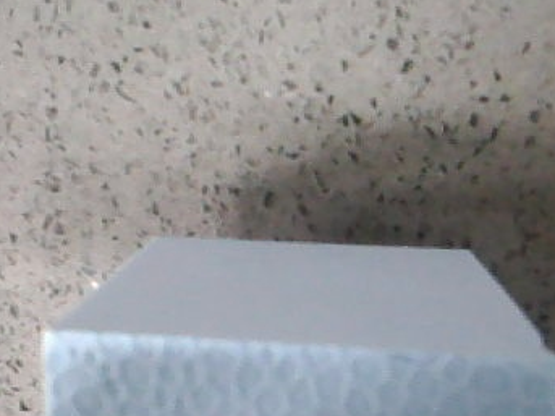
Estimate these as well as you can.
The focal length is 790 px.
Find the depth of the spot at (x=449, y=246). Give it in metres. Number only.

0.158

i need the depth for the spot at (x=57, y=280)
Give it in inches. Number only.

7.1

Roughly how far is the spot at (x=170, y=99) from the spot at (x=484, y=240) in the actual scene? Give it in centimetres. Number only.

7.1

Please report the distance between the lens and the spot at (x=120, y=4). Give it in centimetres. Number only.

17.1

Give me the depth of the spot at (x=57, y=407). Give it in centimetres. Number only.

9.5

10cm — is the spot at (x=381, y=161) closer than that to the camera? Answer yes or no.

no

